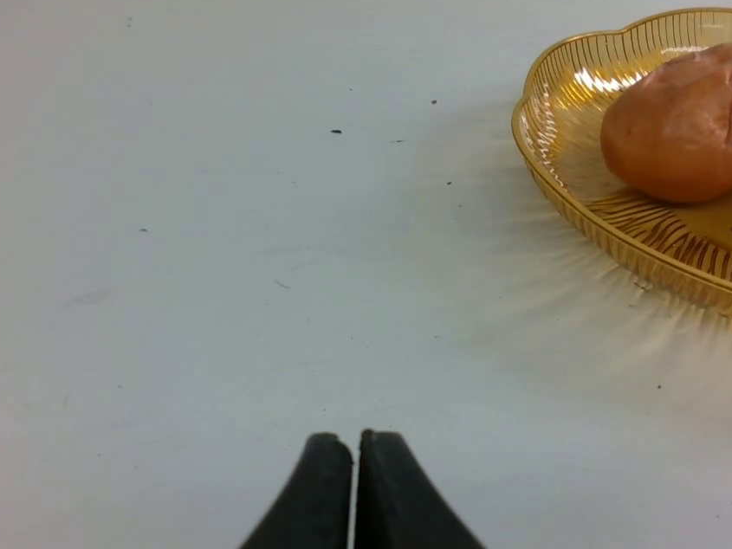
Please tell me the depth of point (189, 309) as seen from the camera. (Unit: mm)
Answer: 331 millimeters
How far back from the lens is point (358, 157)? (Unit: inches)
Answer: 16.5 inches
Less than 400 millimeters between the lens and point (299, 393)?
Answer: yes
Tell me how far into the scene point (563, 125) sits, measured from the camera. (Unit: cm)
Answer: 40.8 centimeters
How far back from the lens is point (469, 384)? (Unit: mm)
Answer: 299 millimeters
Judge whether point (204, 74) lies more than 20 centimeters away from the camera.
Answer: yes
